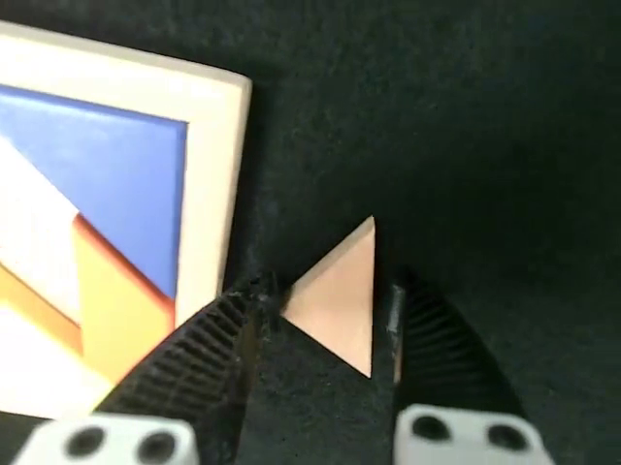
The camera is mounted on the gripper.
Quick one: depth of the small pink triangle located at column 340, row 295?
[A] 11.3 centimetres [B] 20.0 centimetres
A
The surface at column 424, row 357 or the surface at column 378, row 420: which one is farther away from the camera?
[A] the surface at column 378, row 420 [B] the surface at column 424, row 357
A
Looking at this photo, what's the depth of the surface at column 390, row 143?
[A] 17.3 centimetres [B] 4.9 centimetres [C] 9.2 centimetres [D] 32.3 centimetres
C
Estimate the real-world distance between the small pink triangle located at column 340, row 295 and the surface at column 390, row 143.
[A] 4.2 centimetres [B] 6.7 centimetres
A
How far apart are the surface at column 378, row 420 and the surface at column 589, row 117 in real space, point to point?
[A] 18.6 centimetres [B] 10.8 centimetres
B
